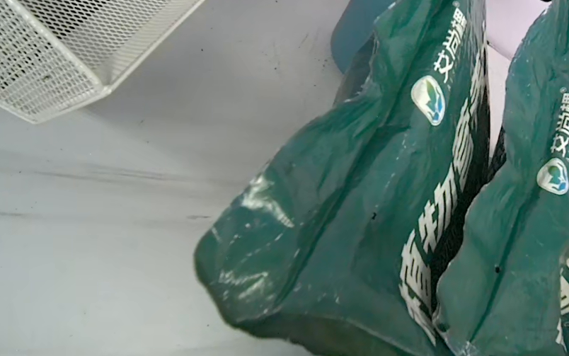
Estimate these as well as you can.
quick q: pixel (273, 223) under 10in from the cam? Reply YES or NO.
YES
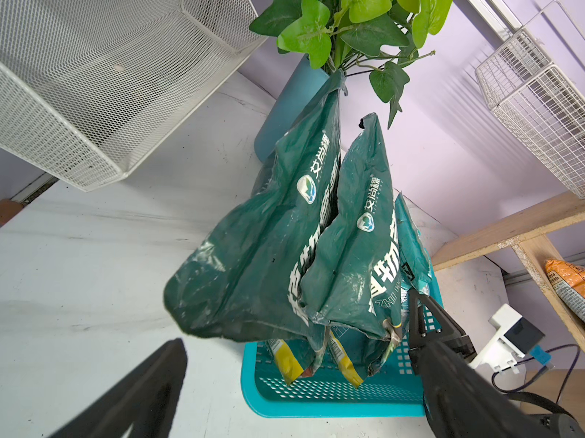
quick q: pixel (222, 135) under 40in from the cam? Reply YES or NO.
YES
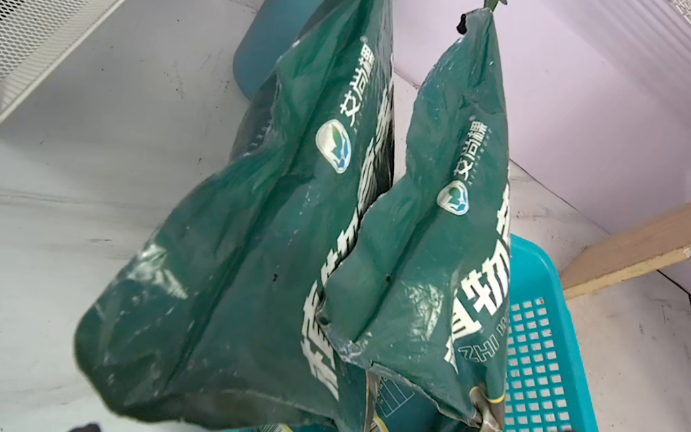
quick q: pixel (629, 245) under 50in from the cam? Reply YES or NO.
YES
